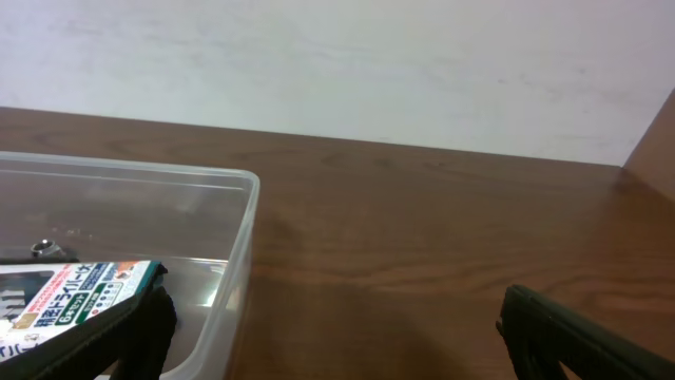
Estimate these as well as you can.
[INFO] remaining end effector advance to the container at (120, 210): 19.7 cm.
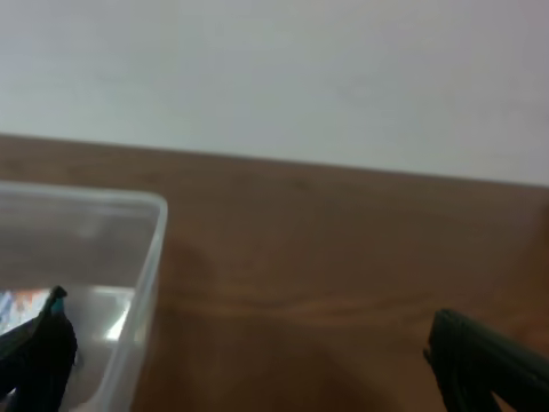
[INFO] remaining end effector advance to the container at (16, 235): 19.7 cm.
